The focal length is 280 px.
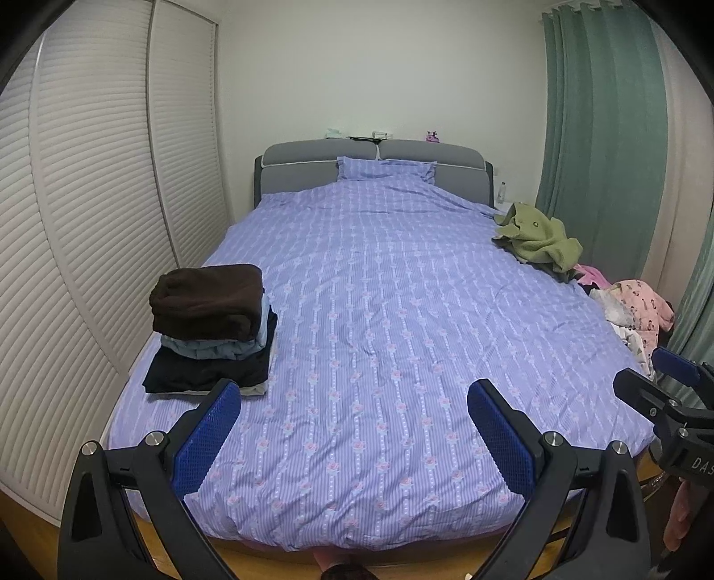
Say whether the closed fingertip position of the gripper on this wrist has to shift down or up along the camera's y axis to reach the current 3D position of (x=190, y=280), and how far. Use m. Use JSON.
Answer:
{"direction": "up", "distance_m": 0.085}

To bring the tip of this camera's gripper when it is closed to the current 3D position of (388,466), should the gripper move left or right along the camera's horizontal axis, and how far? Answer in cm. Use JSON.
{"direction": "right", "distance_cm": 6.7}

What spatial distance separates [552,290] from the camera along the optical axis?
87.3 centimetres

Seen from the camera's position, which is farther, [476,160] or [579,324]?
[476,160]

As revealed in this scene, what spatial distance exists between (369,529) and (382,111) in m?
2.365

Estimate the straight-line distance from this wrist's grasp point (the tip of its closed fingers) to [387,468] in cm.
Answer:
41.7

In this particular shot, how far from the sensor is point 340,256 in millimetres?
1017

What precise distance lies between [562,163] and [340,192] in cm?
176.4

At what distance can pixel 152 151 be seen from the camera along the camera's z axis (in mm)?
1067

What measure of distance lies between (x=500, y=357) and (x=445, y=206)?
1.170m

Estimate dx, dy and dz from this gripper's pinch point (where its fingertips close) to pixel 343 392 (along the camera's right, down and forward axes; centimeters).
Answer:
(-2.0, 15.7, 43.8)

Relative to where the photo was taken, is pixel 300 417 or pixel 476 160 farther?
pixel 476 160

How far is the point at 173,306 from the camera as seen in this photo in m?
0.479

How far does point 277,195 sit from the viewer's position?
1.728 meters

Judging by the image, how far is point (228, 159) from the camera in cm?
194.2

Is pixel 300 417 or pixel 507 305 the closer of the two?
pixel 300 417

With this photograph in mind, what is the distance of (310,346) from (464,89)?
89.05 inches

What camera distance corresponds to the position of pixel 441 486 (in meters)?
0.404

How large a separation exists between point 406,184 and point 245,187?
1385 millimetres

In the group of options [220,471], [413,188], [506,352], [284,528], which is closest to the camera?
[284,528]

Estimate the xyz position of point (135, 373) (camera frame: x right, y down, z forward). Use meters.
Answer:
(-0.606, 0.196, 0.576)

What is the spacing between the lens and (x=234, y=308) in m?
0.495

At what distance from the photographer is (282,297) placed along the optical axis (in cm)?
82.1

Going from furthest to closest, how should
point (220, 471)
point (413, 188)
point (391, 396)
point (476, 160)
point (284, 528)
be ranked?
point (476, 160) > point (413, 188) > point (391, 396) > point (220, 471) > point (284, 528)

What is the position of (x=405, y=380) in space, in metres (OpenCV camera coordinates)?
(0.117, 0.173, 0.591)

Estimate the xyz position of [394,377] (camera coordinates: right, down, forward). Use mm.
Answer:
(94, 166, 597)

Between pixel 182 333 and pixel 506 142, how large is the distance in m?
2.543
